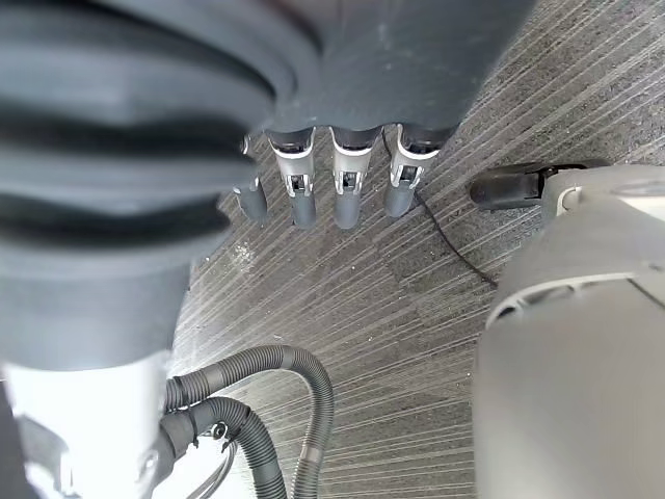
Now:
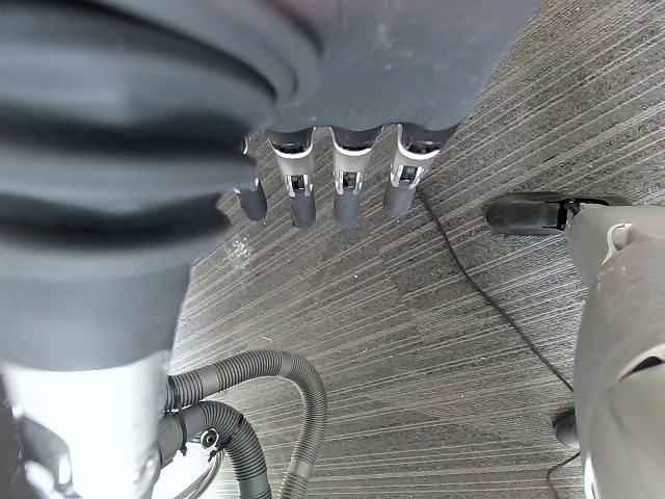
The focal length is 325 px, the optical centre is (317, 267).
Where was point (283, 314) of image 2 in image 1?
[289, 311]
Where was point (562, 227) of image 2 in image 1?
[541, 195]
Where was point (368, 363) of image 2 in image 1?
[375, 350]
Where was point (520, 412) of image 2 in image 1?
hidden
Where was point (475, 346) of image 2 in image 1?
[475, 324]
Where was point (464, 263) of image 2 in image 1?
[455, 243]
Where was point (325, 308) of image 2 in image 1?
[328, 301]
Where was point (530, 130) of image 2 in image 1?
[503, 103]
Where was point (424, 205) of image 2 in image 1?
hidden
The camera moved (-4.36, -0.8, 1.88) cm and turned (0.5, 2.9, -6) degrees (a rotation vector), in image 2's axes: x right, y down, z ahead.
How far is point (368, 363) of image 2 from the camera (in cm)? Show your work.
Same point in image 1: (375, 350)
Lens distortion: small
Without the rotation = (375, 350) rotated by (-0.5, -2.9, 6) degrees = (349, 357)
Disparity in x = 349 − 368 = -19 px
Pixels from centre = 349 − 317 = 32 px
Depth = (focal length × move right − pixels from centre × move ahead) / disparity = (325 × (-4.36) − 32 × 1.88) / (-19) = (-1417 − 60.16) / (-19) = -1477.16 / (-19) = 77.7 cm
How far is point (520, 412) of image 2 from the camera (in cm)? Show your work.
Same point in image 1: hidden, so can't triangulate
Depth ≈ 62.7 cm
